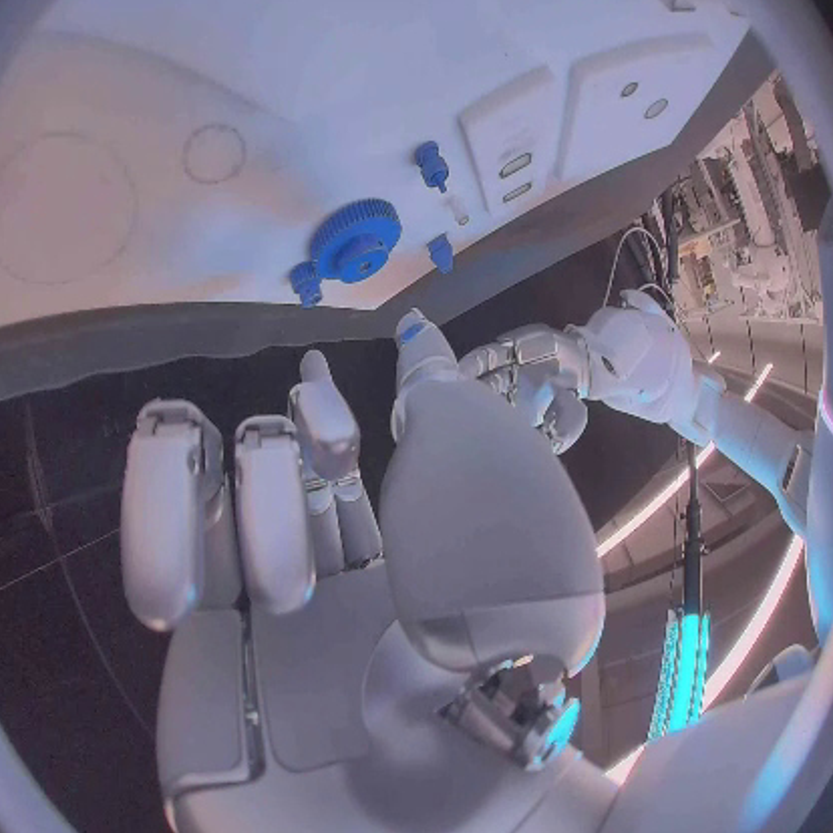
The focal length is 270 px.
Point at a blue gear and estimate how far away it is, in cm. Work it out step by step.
Location: (359, 240)
Opposite edges: (320, 276), (392, 205)
Span in pixels = sqrt((392 - 320)^2 + (276 - 205)^2) = 101 px
Real span ≈ 5.9 cm
Depth = focal length * real span / span in pixels = 270 * 5.9 / 101 = 15.8 cm
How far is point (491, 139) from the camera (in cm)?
11.5
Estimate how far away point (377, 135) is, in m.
0.102
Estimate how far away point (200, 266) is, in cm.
12.1
